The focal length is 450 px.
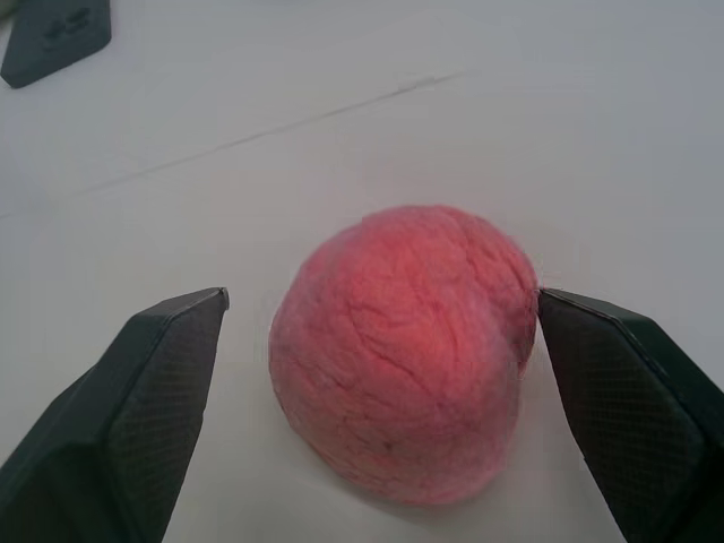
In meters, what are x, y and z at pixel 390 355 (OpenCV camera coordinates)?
(0.006, 0.014, 0.076)

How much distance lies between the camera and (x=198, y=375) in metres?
0.083

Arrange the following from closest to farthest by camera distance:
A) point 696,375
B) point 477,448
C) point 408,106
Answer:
point 696,375 < point 477,448 < point 408,106

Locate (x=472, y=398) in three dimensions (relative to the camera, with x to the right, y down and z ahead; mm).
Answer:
(21, 23, 79)

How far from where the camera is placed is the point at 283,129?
202 mm

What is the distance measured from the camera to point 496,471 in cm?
9.2

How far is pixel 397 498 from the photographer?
9.3 cm

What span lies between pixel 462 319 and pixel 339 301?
2.2cm

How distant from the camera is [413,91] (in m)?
0.189

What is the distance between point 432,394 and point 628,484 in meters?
0.032

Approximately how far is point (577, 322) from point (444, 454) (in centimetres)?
3.5

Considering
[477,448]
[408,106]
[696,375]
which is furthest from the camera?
[408,106]

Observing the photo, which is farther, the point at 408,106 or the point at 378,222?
the point at 408,106

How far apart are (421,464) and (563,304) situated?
4.2cm

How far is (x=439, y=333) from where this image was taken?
0.247 feet

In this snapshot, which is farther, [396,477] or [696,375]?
[396,477]

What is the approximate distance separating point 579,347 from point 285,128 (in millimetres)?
162

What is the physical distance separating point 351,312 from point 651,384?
0.046 metres

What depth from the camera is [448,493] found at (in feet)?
0.296

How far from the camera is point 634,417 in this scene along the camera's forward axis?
0.066 meters

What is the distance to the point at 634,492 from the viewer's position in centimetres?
6.6

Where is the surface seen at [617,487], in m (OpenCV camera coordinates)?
(0.041, 0.034, 0.069)

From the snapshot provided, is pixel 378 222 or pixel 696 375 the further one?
pixel 378 222
